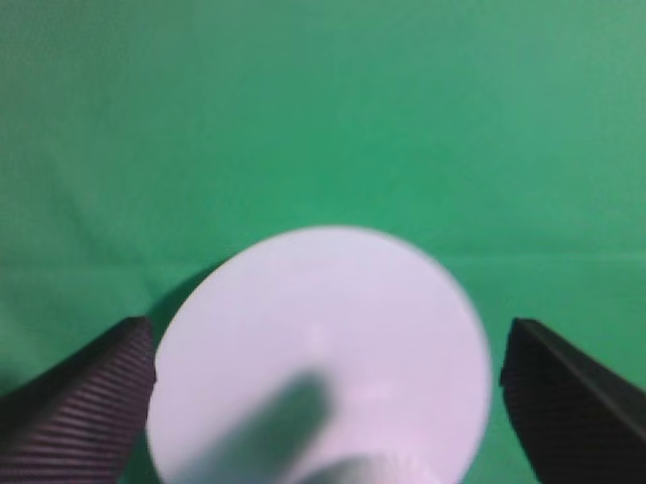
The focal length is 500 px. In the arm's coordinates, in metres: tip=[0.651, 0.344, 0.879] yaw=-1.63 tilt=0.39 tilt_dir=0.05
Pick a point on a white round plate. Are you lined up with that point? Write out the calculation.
White round plate: at (343, 292)
Going straight down, the gripper lands at: (337, 313)
Offset right in the image ≈ 0.003 m
Offset up in the image ≈ 0.008 m
Image right, in the arm's axes = (cos(yaw), sin(yaw)) = (cos(-1.63), sin(-1.63)) = (-0.059, -0.998)
Image up, in the arm's axes = (-sin(yaw), cos(yaw)) = (0.998, -0.059)
Move = offset right * image right + offset up * image up = 0.003 * (-0.059, -0.998) + 0.008 * (0.998, -0.059) = (0.008, -0.003) m
New position = tip + move = (0.651, 0.344) + (0.008, -0.003) = (0.659, 0.341) m
Length of the move = sqrt(0.008^2 + (-0.003)^2) = 0.009 m
Lined up (within 0.02 m)? 0.009 < 0.02, so yes
